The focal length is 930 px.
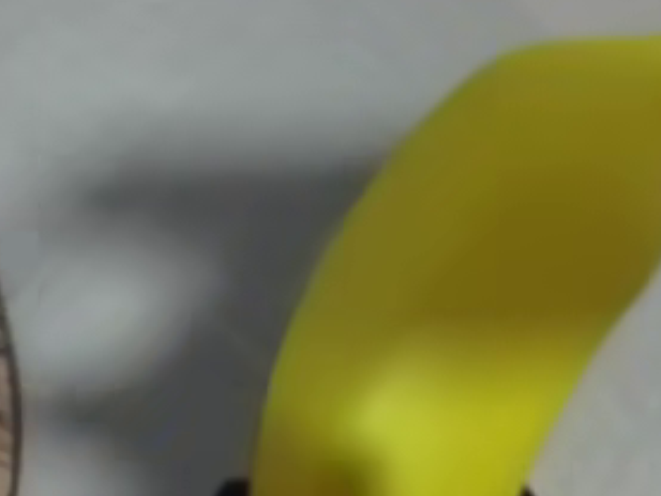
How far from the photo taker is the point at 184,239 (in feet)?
1.252

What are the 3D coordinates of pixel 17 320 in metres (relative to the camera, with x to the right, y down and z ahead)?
(-0.128, 0.028, 0.365)

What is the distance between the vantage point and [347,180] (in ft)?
1.302

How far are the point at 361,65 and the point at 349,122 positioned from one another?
0.028m

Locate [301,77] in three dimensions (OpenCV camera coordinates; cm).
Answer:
(-1.3, -7.5, 40.3)

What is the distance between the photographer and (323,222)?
0.392m

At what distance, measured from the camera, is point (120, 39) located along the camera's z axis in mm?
394

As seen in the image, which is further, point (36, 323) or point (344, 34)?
point (344, 34)

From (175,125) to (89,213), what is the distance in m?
0.052

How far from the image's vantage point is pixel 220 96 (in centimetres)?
39.6

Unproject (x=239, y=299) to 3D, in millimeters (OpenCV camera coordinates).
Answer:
(-37, 21, 380)

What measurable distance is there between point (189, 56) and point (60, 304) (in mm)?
120

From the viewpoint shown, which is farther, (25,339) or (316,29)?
(316,29)

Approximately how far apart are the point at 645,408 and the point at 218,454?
7.48 inches

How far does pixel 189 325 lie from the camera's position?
0.375m

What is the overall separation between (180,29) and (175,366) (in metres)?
0.146

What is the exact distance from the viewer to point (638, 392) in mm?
398

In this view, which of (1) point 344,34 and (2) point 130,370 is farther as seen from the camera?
(1) point 344,34

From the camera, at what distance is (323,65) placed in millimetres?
406

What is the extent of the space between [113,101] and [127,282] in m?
0.079

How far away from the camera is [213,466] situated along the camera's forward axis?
36.5cm
